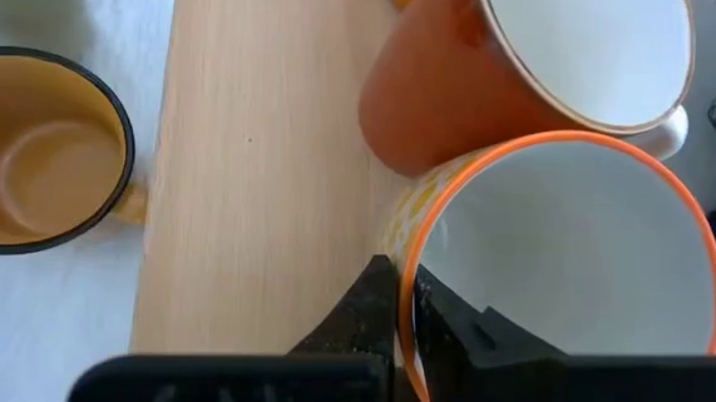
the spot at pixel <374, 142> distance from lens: 0.212 metres
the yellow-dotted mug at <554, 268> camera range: 0.146 metres
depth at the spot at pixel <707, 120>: 1.978 metres
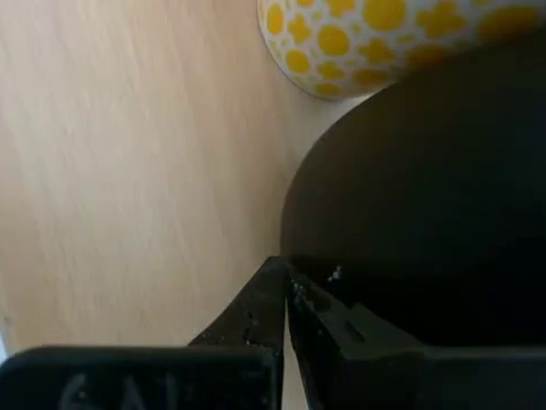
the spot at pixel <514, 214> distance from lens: 0.065 metres
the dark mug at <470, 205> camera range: 0.070 metres
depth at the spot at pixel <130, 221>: 0.109 metres
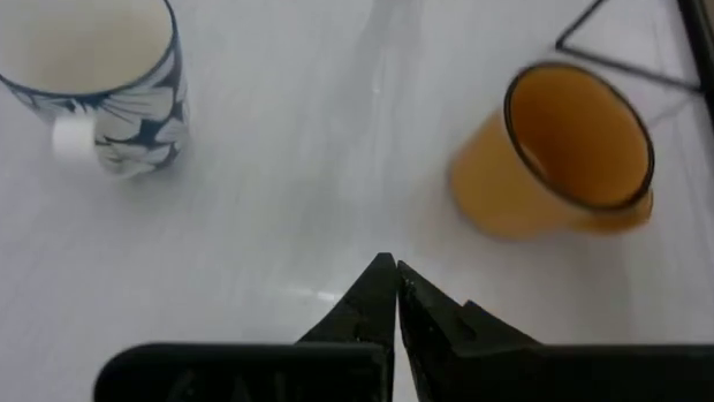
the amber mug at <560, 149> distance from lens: 0.310 metres
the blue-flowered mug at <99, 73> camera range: 0.226 metres
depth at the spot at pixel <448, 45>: 0.379 metres
